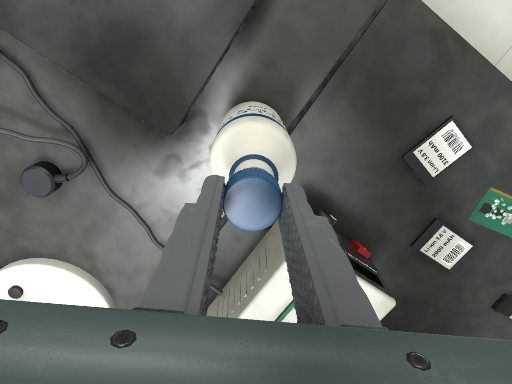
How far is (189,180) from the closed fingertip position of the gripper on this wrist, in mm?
206

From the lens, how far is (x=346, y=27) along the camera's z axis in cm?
34.6

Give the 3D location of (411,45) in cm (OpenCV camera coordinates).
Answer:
(15.5, -14.6, 35.3)

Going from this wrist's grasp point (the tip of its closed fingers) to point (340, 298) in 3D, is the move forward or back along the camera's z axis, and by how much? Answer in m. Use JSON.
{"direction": "back", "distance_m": 0.103}

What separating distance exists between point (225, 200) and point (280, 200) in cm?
3.0

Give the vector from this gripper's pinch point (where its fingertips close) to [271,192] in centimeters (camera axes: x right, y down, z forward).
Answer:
(1.1, -0.3, -1.4)

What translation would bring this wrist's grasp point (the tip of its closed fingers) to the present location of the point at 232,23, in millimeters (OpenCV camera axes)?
(-19, -155, 109)

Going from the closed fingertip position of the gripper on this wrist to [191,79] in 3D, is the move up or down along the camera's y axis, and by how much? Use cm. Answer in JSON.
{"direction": "up", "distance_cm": 11.0}

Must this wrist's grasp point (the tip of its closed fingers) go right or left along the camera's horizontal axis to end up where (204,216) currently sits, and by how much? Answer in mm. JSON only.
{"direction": "left", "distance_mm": 19}

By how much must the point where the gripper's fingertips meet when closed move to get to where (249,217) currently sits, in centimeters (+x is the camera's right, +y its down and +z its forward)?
(-0.1, 1.1, -0.9)

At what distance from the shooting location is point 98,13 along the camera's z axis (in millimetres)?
312

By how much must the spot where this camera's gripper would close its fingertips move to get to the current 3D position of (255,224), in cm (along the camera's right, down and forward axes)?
(0.2, 1.5, -0.7)

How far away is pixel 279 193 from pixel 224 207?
3.1 centimetres

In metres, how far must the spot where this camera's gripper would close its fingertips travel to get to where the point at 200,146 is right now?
0.195

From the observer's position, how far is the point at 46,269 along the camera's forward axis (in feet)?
1.378

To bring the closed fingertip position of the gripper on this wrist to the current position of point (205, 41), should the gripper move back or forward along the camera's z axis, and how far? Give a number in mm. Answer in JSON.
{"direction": "forward", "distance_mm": 114}

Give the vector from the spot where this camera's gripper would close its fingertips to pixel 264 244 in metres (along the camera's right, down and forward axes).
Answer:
(0.012, 0.055, 0.189)

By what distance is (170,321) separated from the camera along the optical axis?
0.074 m

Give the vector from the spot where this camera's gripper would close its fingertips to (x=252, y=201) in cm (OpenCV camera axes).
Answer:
(0.0, 0.2, -1.2)

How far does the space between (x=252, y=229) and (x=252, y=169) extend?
34 mm
